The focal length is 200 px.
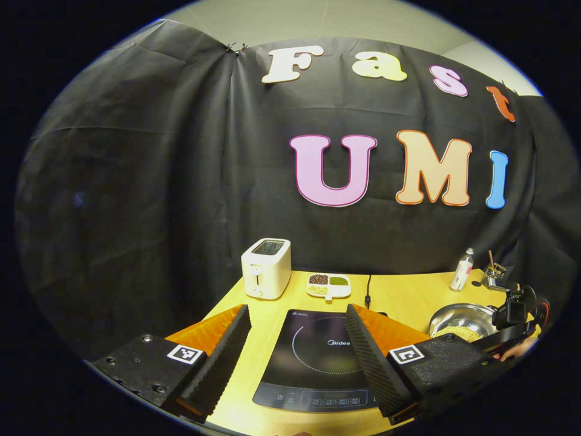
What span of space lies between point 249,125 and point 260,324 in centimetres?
85.6

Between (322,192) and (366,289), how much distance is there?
45.3 centimetres

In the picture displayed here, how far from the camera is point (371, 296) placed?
1.951 feet

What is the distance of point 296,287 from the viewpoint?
2.172 ft

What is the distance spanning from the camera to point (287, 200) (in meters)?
0.787

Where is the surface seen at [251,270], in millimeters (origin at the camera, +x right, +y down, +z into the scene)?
(-118, 179, 550)

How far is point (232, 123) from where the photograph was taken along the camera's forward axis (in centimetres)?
76.6

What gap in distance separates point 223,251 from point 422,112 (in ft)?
3.720

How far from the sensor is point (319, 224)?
767 millimetres

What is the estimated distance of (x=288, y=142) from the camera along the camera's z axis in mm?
737

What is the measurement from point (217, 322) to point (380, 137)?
0.767m

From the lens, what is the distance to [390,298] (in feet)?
1.835

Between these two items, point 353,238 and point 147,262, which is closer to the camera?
point 147,262

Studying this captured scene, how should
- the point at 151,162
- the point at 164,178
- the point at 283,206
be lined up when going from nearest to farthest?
the point at 151,162 → the point at 164,178 → the point at 283,206

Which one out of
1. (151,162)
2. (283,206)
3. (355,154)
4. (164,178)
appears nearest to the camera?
(151,162)

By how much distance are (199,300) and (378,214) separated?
902mm

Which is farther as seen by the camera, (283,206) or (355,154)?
(283,206)

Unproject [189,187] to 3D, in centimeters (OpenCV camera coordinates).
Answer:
(-40.6, -14.0, 69.6)

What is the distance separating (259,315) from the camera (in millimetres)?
492

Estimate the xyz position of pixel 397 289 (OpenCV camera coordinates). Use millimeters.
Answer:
(404, 308, 610)

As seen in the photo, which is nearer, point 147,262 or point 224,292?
point 147,262

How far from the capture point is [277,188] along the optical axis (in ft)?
2.584

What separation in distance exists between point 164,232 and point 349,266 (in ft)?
2.441
